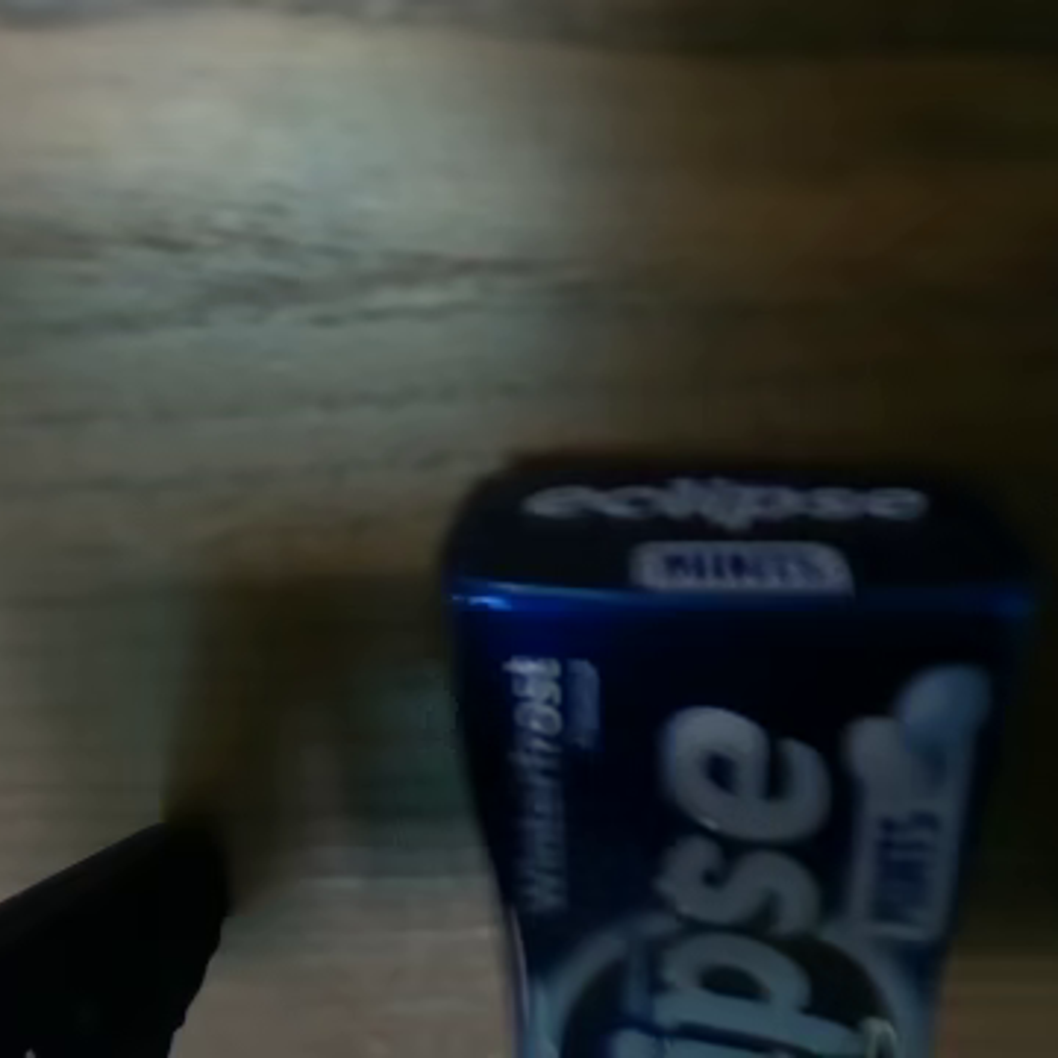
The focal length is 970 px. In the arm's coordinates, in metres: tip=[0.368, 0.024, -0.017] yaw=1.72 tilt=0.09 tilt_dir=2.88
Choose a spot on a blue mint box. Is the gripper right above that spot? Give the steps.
Blue mint box: pixel (736, 739)
Spot straight below the gripper: (673, 833)
Error right in the image ≈ 0.003 m
Error up in the image ≈ 0.028 m
Image right, in the arm's axes = (cos(yaw), sin(yaw)) = (cos(1.72), sin(1.72)) = (-0.149, 0.989)
Image up, in the arm's axes = (-sin(yaw), cos(yaw)) = (-0.989, -0.149)
Move = error right * image right + error up * image up = 0.003 * (-0.149, 0.989) + 0.028 * (-0.989, -0.149) = (-0.028, -0.001) m
New position = tip + move = (0.368, 0.024) + (-0.028, -0.001) = (0.340, 0.023) m
Length of the move = sqrt((-0.028)^2 + (-0.001)^2) = 0.028 m
Lined up (within 0.02 m)? 0.028 >= 0.02, so no
